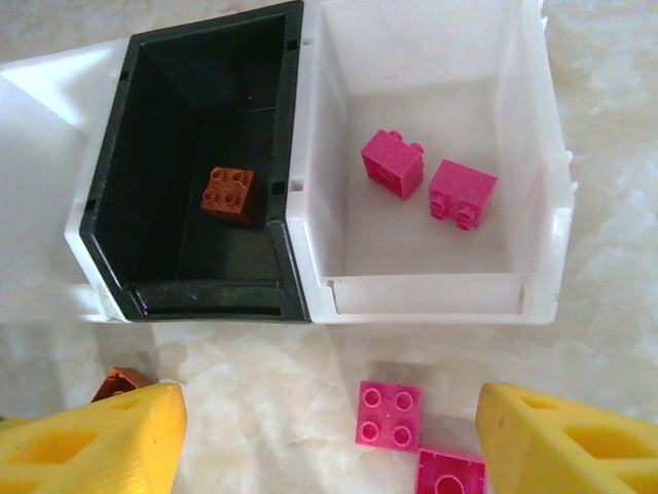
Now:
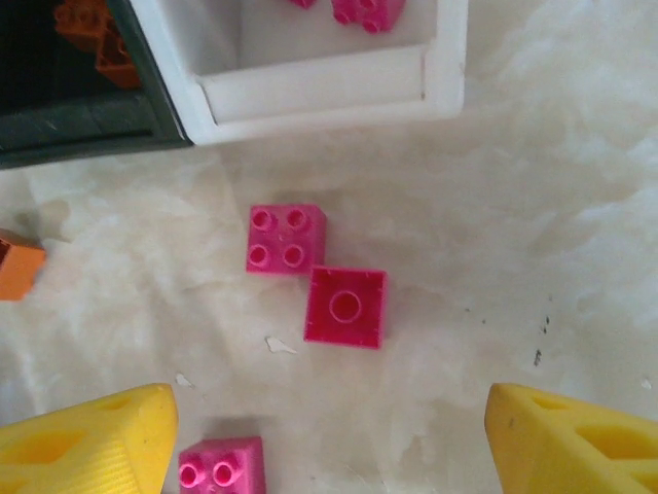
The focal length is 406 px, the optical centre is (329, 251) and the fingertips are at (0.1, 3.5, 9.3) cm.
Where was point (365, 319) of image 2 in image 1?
out of view
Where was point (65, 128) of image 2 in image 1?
[204, 300]
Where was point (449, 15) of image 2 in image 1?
[549, 264]
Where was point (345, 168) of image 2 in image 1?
[440, 346]
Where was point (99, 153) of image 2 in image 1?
[226, 319]
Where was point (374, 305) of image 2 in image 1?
[475, 491]
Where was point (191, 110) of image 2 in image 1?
[319, 302]
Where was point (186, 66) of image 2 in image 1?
[320, 270]
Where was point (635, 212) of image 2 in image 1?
out of view
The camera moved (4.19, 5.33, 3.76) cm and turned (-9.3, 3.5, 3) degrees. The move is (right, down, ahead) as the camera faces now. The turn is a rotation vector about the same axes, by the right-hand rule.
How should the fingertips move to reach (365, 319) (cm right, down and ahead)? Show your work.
Same point in image 1: out of view, so can't triangulate
Depth by eye ≈ 16.2 cm
Right of the camera = (x - centre x) × depth / focal length = (365 - 329) × 16.2 / 406 = 1.4 cm
Down from the camera = (y - centre y) × depth / focal length = (319 - 251) × 16.2 / 406 = 2.7 cm
Offset = (right, down, depth) - fingertips = (1.4, 2.7, 16.2) - (0.1, 3.5, 9.3) = (1.3, -0.8, 6.9) cm
Between the fingers? no
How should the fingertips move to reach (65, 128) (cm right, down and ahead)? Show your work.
Same point in image 1: (204, 300)
Lens distortion: small
With the camera's turn undone = (204, 300) rotated by (9.3, -3.5, -3) degrees = (178, 241)
Shift in x = 178 - 65 = 113 px
Pixels from centre = 178 - 329 = -151 px
Depth = (focal length × move right - pixels from centre × move ahead) / shift = (406 × 4.19 - (-151) × 3.76) / 113 = (1701.14 - (-567.76)) / 113 = 2268.9 / 113 = 20.1 cm
Right of the camera ≈ -13.3 cm
Down from the camera ≈ -6.2 cm
Offset = (right, down, depth) - fingertips = (-13.3, -6.2, 20.1) - (0.1, 3.5, 9.3) = (-13.4, -9.7, 10.8) cm
Between the fingers? no
